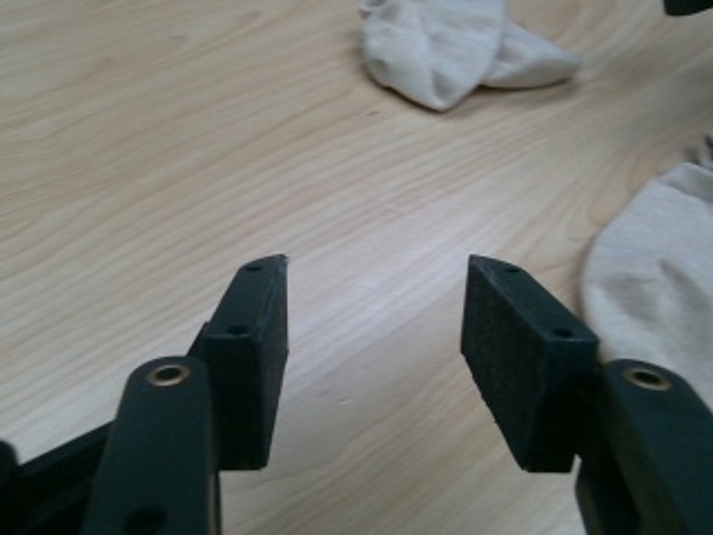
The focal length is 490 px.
Estimate the distance between the camera and pixel (x=92, y=279). Answer in inches.
Answer:
About 6.8 in.
How far is pixel (x=344, y=206) from me, looking through this camera? Answer in inches.
Answer:
8.0 in, roughly.
Please report the distance between the lens and pixel (x=121, y=281). Answer in inches.
Answer:
It's 6.8 in away.
Distance, pixel (x=43, y=161) to pixel (x=92, y=279)? Answer in inches.
Answer:
Around 2.9 in, point to point.
nearer the camera? pixel (x=346, y=326) or pixel (x=139, y=121)
Answer:
Pixel (x=346, y=326), it seems.
